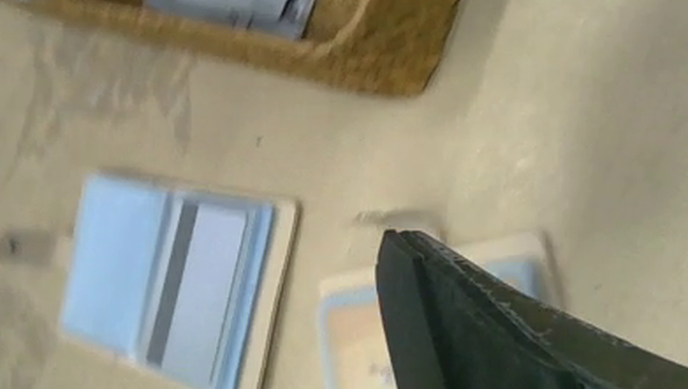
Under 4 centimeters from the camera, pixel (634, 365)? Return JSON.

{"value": false}

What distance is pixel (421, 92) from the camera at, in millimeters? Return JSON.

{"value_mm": 353}

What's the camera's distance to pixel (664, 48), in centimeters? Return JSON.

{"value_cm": 30.6}

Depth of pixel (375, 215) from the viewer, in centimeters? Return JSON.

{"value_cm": 35.7}

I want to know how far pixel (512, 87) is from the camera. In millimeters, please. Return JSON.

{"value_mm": 334}

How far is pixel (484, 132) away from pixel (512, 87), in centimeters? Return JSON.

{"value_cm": 2.3}

